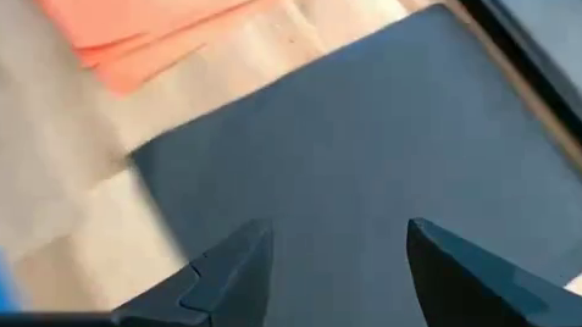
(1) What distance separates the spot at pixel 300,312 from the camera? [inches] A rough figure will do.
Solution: 10 in or so.
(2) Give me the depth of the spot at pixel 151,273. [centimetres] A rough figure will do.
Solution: Around 25 cm.
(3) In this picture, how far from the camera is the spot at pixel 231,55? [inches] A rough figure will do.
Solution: Roughly 12 in.
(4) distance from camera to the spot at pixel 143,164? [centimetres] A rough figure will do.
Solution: Somewhere near 27 cm.
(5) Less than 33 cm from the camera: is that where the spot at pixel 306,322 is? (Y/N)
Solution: Y.
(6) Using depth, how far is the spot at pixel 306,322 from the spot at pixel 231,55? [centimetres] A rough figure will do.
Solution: Straight line: 20 cm.
